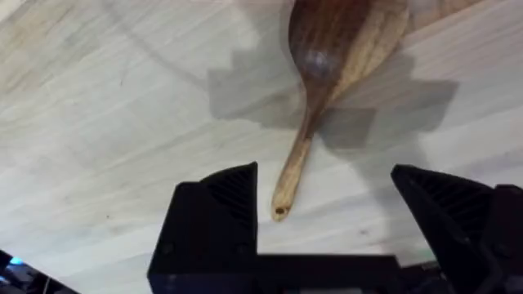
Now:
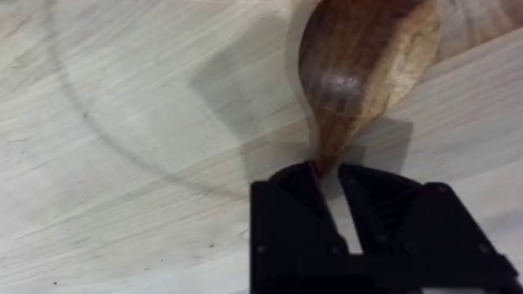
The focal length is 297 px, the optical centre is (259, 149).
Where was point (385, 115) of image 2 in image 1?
[367, 78]
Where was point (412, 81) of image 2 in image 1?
[387, 49]
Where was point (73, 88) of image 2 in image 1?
[111, 62]
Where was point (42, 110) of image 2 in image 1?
[88, 80]
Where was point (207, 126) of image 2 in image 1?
[218, 90]
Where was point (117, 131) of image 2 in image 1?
[146, 95]
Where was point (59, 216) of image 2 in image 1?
[107, 164]
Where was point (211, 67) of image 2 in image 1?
[218, 41]
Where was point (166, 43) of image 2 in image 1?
[181, 23]
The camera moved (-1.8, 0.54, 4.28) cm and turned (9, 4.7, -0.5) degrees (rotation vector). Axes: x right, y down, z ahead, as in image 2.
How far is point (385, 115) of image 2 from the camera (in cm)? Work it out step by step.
Match in image 1: (367, 78)
Lens distortion: small
Corrected for the turn = (367, 78) rotated by (-9, -4.7, 0.5) degrees = (338, 128)
Parallax in x = 338 - 385 = -47 px
Pixels from centre = 338 - 259 = 79 px
Depth = (focal length × move right - pixels from centre × move ahead) / parallax = (297 × (-1.8) - 79 × 4.28) / (-47) = (-534.6 - 338.12) / (-47) = -872.72 / (-47) = 18.6 cm
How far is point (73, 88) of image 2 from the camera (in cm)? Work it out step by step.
Match in image 1: (111, 62)
Lens distortion: small
Corrected for the turn = (111, 62) rotated by (-9, -4.7, 0.5) degrees = (86, 107)
Parallax in y = 107 - 88 = 19 px
Pixels from centre = 107 - 149 = -42 px
Depth = (focal length × move down - pixels from centre × move ahead) / parallax = (297 × 0.54 - (-42) × 4.28) / 19 = (160.38 - (-179.76)) / 19 = 340.14 / 19 = 17.9 cm
